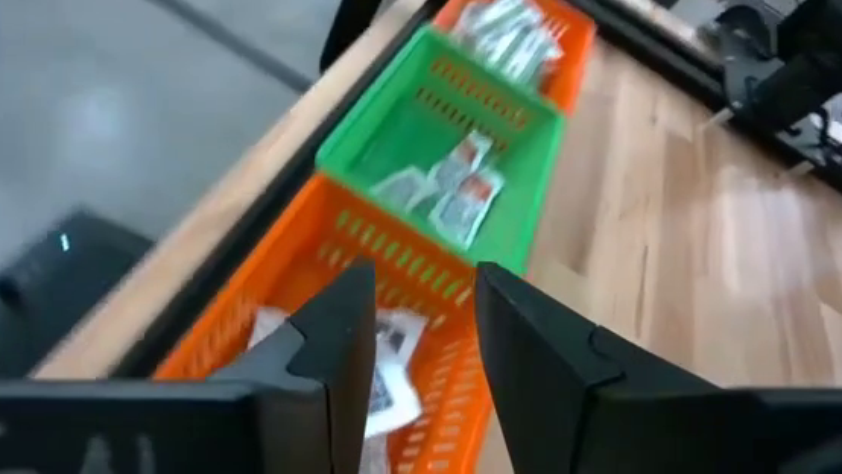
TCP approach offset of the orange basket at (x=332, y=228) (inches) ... 5
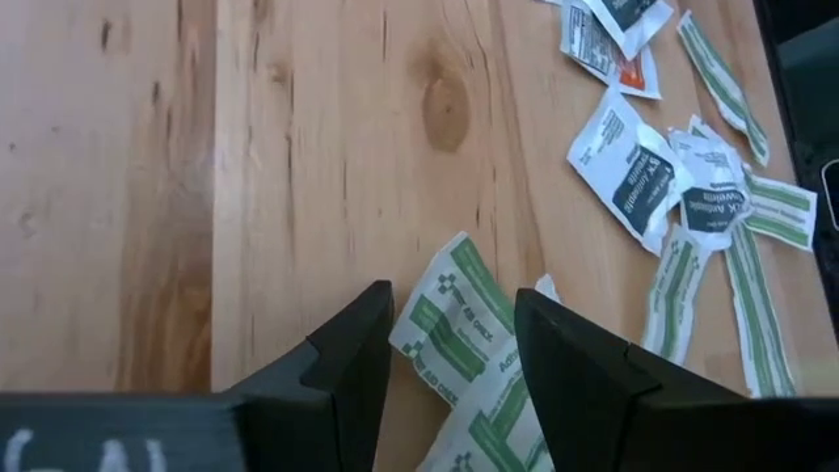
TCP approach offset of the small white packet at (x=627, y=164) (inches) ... 3
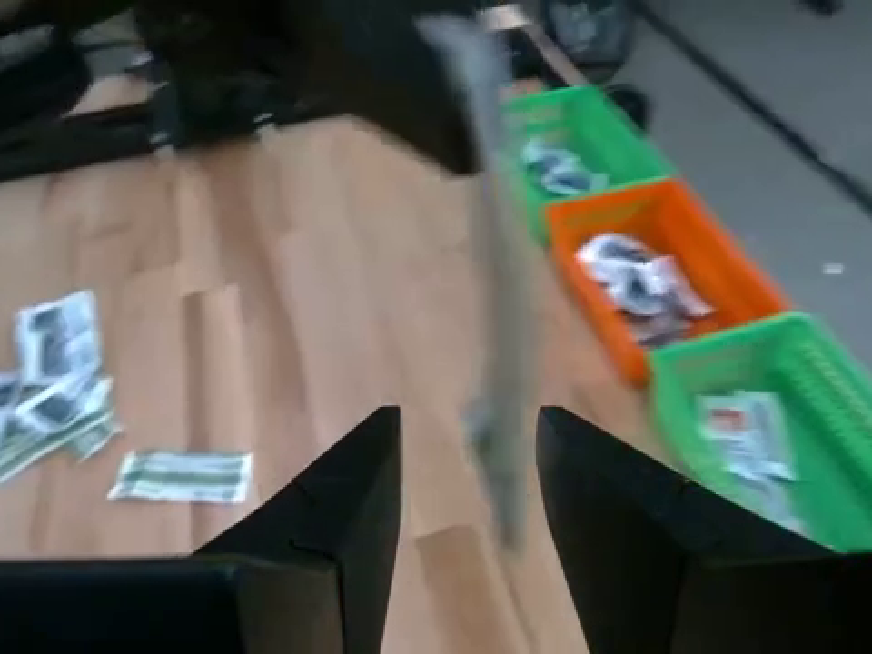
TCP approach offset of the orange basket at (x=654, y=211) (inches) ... 15
